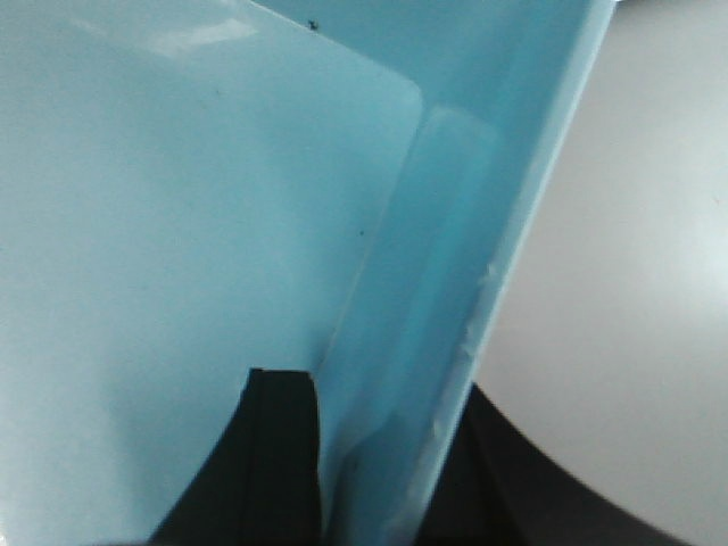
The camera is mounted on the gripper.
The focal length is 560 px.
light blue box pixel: x=172, y=205
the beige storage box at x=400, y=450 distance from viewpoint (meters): Not in this picture.
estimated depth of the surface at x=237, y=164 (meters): 0.157
